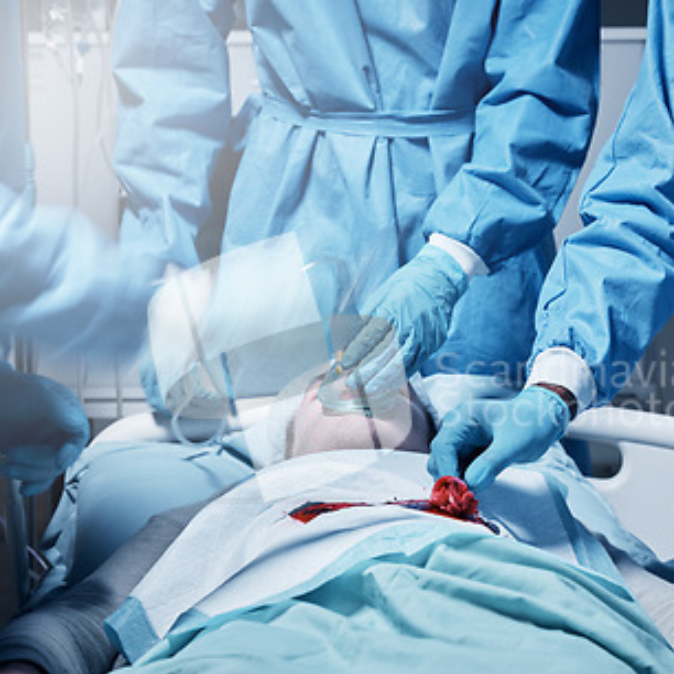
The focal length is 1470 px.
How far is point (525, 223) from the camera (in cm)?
184.3
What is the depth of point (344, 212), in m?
1.889
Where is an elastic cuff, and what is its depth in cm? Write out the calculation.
Location: (564, 373)
Endpoints: (536, 357), (593, 393)
Size in the image = √((593 − 536)² + (393 − 357)²) = 67 px
Physical size ≈ 7.5 cm
Distance = focal length × physical size / size in the image = 1470 × 7.5 / 67 = 164.6 cm
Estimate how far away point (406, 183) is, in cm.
190.9
